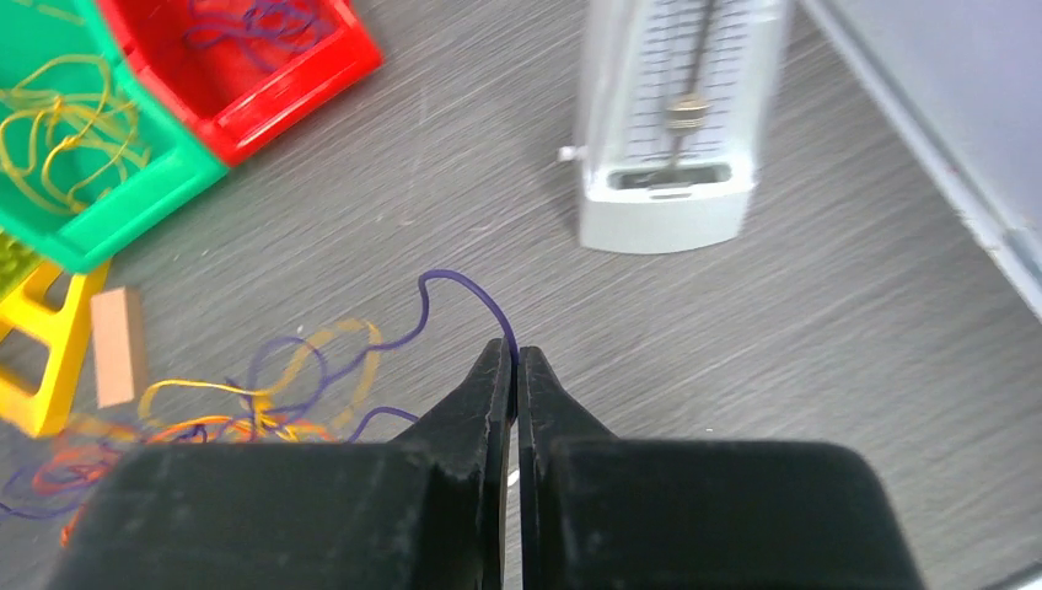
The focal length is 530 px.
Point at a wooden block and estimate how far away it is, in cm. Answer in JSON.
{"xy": [121, 355], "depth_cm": 34.0}
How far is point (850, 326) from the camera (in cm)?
29.0
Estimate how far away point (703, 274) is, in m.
0.307
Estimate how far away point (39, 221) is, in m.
0.322
